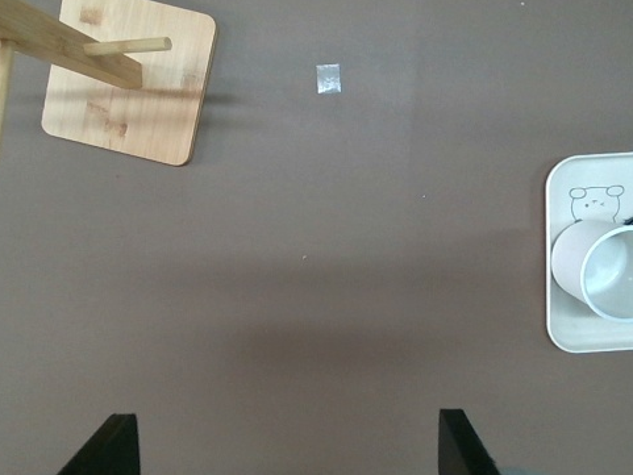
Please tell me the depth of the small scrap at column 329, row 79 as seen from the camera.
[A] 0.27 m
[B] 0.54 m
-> B
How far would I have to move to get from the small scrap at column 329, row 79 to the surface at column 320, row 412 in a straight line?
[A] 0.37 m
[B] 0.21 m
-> A
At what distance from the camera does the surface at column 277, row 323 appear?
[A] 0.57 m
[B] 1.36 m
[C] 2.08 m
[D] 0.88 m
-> A
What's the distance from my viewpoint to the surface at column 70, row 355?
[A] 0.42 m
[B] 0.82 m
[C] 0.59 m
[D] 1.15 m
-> C
